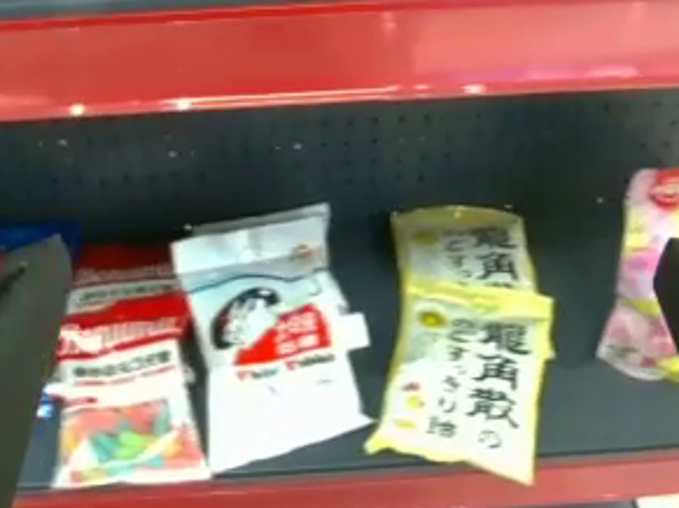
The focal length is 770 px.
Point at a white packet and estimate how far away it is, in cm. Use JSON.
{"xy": [281, 332], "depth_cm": 66.8}
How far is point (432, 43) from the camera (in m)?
0.318
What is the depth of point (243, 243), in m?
0.713
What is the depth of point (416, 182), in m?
0.781
